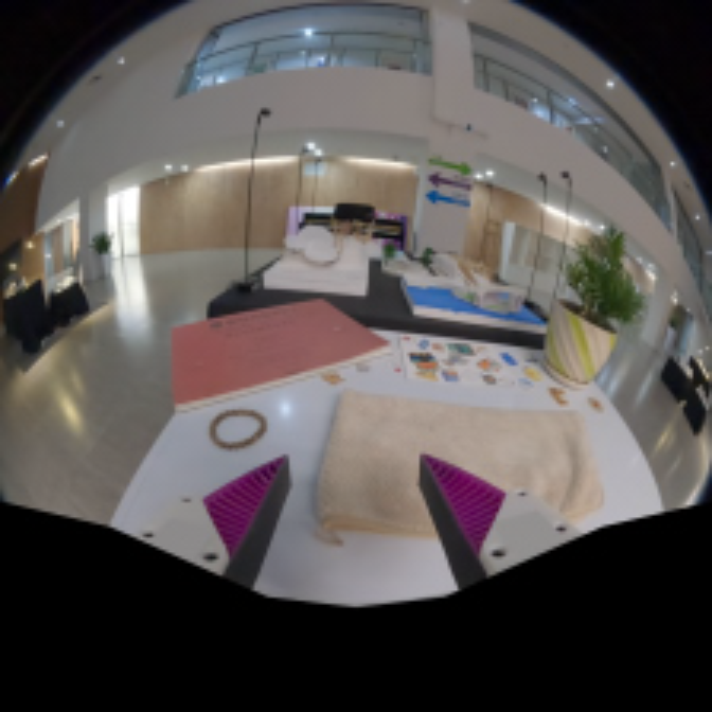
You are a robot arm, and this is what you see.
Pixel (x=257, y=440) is 0 in above the tabletop.
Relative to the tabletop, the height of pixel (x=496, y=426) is 1 in.
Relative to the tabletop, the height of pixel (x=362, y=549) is 0 in.
